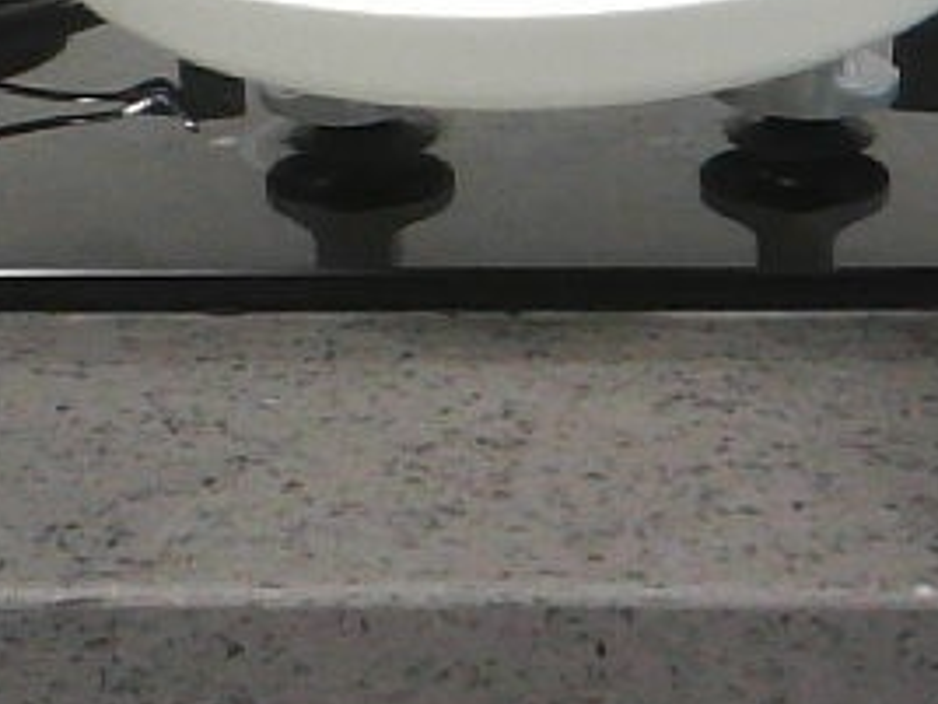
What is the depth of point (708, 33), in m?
0.233
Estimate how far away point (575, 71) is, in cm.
23.4
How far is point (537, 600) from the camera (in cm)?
23.2
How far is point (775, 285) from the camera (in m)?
0.308
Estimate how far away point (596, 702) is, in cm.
23.7
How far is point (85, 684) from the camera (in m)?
0.237
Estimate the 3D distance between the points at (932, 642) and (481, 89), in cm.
9.7
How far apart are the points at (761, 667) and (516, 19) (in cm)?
9.3
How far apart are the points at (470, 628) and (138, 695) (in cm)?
4.7
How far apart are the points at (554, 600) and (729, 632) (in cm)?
2.4
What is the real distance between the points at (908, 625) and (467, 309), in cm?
10.9
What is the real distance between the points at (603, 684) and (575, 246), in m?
0.635
